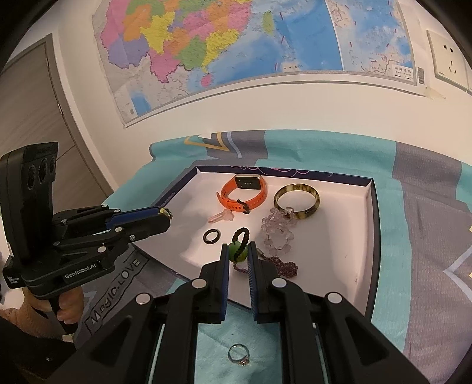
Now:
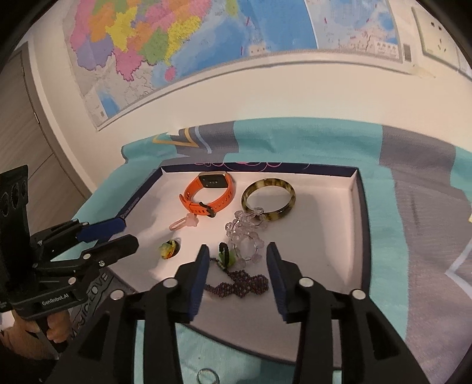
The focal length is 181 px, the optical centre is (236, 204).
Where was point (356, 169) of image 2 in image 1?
[371, 180]
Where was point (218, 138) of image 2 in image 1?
[249, 144]
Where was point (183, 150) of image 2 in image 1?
[213, 153]
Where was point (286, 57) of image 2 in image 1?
[315, 76]
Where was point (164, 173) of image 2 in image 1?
[198, 172]
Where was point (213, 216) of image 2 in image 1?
[248, 212]
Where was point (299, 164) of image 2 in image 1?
[324, 172]
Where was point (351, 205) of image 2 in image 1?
[365, 210]
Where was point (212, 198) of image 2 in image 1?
[247, 197]
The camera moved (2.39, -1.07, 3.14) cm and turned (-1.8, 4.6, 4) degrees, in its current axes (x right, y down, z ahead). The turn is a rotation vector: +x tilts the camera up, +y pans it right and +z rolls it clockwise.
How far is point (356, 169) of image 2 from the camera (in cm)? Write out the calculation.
Match in image 1: (371, 180)
Lens distortion: too large to triangulate
Depth ≈ 16.2 cm
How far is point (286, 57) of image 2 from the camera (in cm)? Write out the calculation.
Match in image 1: (315, 76)
Lens distortion: too large to triangulate
Depth ≈ 19.4 cm
